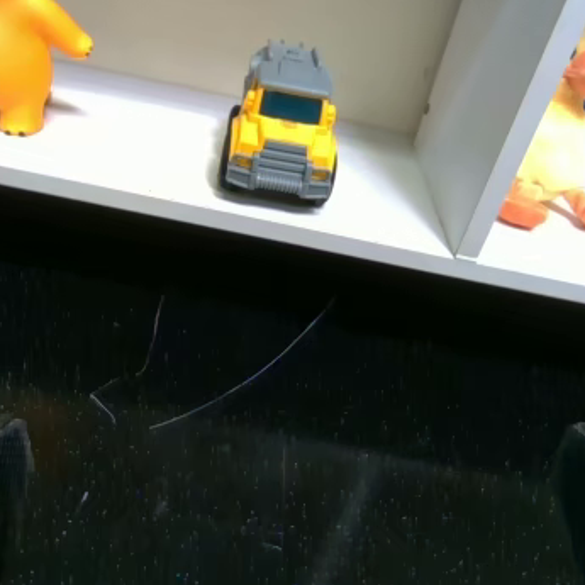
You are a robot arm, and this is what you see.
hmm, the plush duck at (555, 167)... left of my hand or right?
right
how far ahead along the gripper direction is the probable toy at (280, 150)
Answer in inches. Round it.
about 9 in
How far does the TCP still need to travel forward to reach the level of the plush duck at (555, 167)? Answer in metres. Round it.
about 0.29 m
